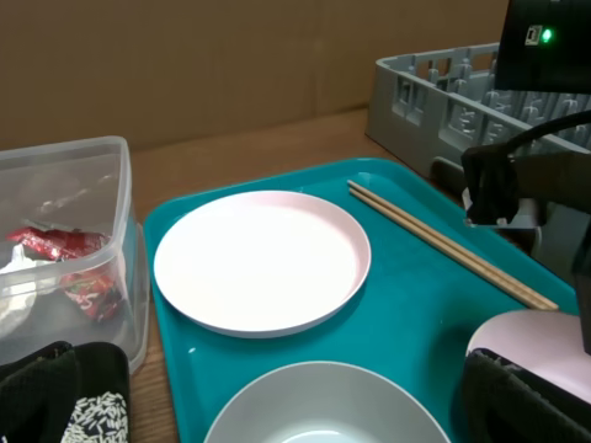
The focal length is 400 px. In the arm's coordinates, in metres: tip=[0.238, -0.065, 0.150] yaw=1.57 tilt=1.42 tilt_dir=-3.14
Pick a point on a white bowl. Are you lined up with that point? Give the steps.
White bowl: at (318, 401)
Where the gripper would land if it went straight down: below the picture
Error right in the picture ≈ 0.023 m
Error up in the picture ≈ 0.072 m
Picture right, in the arm's axes = (cos(yaw), sin(yaw)) = (cos(1.57), sin(1.57)) = (0.001, 1.000)
Picture up, in the arm's axes = (-sin(yaw), cos(yaw)) = (-1.000, 0.001)
Move = error right · picture right + error up · picture up = 0.023 · (0.001, 1.000) + 0.072 · (-1.000, 0.001) = (-0.072, 0.023) m
Goal = tip + move = (0.238, -0.065) + (-0.072, 0.023) = (0.166, -0.042) m
Distance to move = √((-0.072)² + 0.023²) = 0.076 m
Lined up (within 0.02 m)? 0.076 ≥ 0.02, so no
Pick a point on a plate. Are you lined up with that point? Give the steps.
Plate: at (261, 266)
Where the gripper would land if it went straight down: below the picture
Error right in the picture ≈ -0.014 m
Error up in the picture ≈ 0.214 m
Picture right, in the arm's axes = (cos(yaw), sin(yaw)) = (cos(1.57), sin(1.57)) = (0.001, 1.000)
Picture up, in the arm's axes = (-sin(yaw), cos(yaw)) = (-1.000, 0.001)
Move = error right · picture right + error up · picture up = -0.014 · (0.001, 1.000) + 0.214 · (-1.000, 0.001) = (-0.214, -0.014) m
Goal = tip + move = (0.238, -0.065) + (-0.214, -0.014) = (0.024, -0.079) m
Distance to move = √((-0.214)² + (-0.014)²) = 0.214 m
Lined up (within 0.02 m)? 0.214 ≥ 0.02, so no
